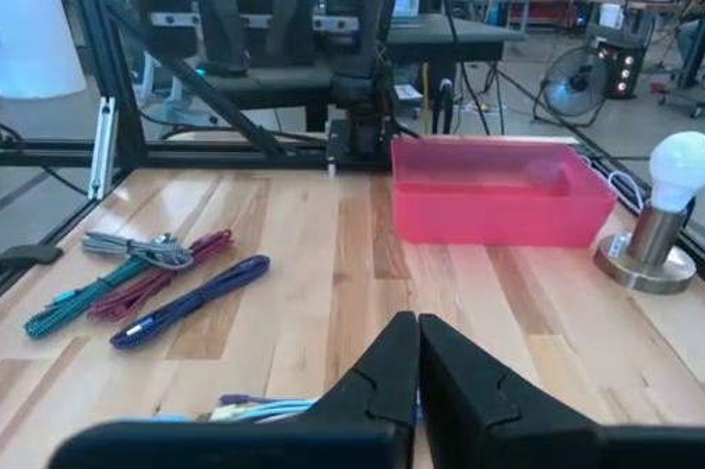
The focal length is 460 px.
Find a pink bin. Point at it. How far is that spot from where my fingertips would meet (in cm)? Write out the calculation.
Where the fingertips would meet: at (418, 332), depth ≈ 10.9 cm
Pink bin: at (536, 208), depth ≈ 49.3 cm
Forward = object depth - fingertip depth = 49.3 - 10.9 = 38.4 cm
Right of the fingertips ≈ 16.5 cm
Down from the fingertips ≈ -6.9 cm
Total distance = sqrt(forward^2 + right^2 + down^2) = sqrt(38.4^2 + 16.5^2 + (-6.9)^2) = 42.4 cm
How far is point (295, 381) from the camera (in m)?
0.35
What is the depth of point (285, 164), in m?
0.69
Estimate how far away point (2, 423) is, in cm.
31.2
